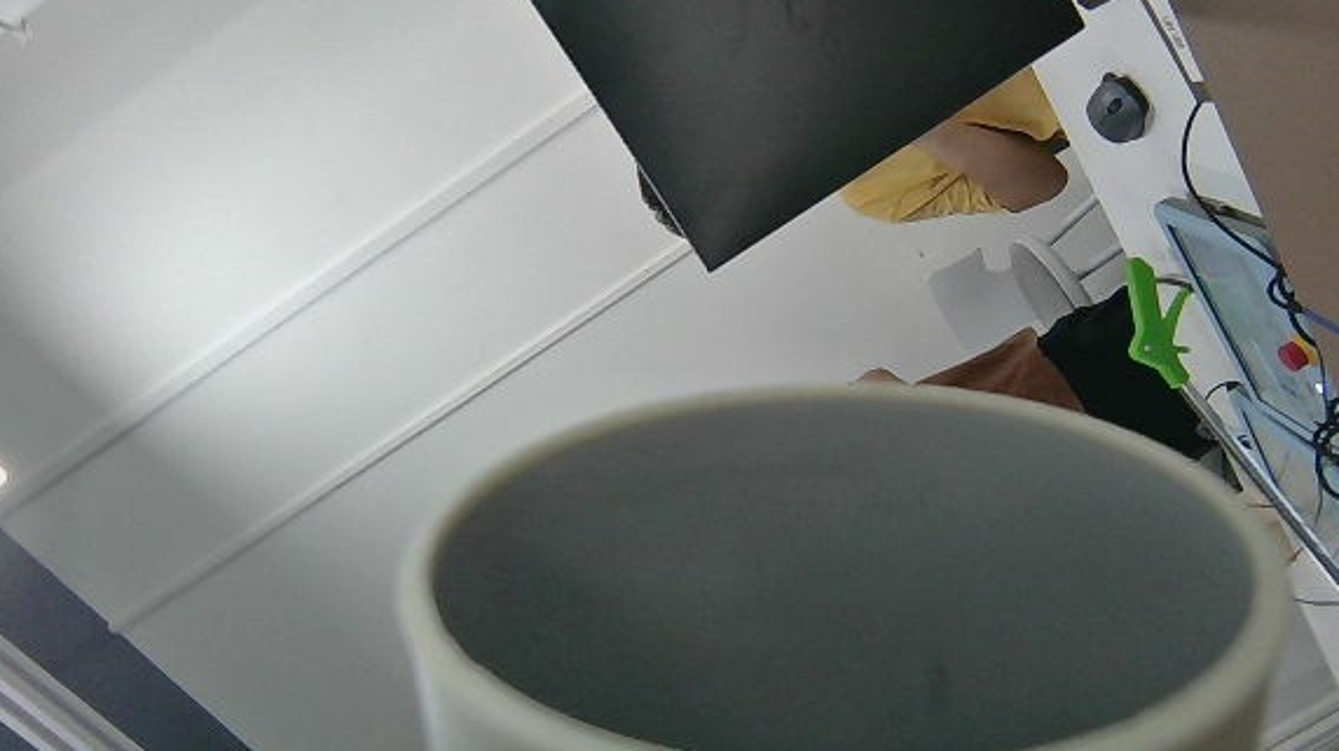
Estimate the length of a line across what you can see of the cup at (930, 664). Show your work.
True size ≈ 8.5 cm
Opposite edges: (415, 664), (1276, 664)
Apparent size = 1276 − 415 = 861 px
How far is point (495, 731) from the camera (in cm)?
9.0
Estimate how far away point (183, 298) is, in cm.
260.4
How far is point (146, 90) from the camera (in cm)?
244.0
